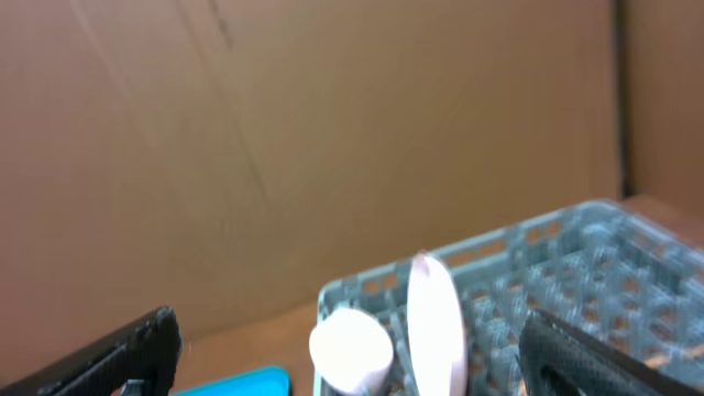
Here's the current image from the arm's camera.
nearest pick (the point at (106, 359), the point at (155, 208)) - The point at (106, 359).
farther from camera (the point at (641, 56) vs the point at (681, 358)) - The point at (641, 56).
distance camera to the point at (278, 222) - 69 centimetres.
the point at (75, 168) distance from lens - 64 centimetres.
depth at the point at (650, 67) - 56 centimetres.
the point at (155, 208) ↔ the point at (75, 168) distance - 15 centimetres.
